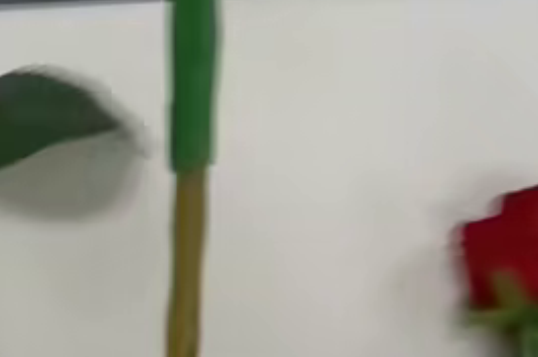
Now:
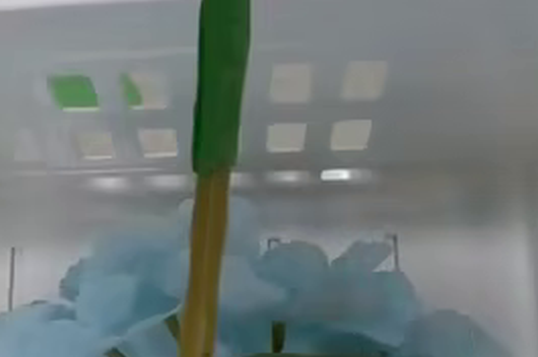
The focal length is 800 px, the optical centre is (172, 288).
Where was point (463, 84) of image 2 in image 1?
out of view
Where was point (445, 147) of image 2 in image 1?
out of view
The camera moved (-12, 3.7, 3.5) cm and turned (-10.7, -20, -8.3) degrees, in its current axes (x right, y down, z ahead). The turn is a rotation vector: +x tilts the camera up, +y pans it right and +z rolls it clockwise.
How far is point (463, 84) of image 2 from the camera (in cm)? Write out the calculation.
In image 1: out of view, so can't triangulate
Estimated depth ~ 27.3 cm
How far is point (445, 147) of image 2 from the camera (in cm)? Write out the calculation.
In image 1: out of view, so can't triangulate
Estimated depth ~ 31.1 cm
